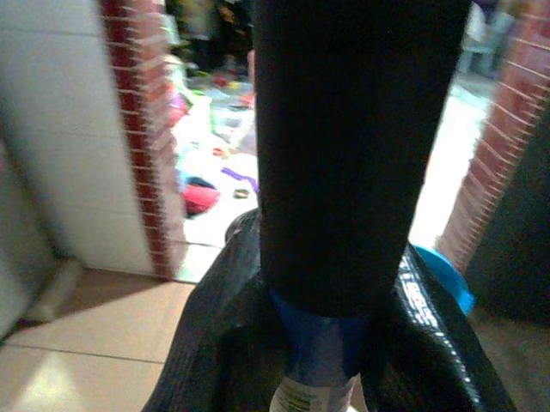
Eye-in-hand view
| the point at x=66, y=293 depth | 103.5 cm |
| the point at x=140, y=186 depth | 91.8 cm |
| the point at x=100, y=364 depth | 88.4 cm |
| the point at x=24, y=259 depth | 90.7 cm |
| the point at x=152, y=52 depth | 81.5 cm |
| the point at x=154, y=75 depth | 83.9 cm |
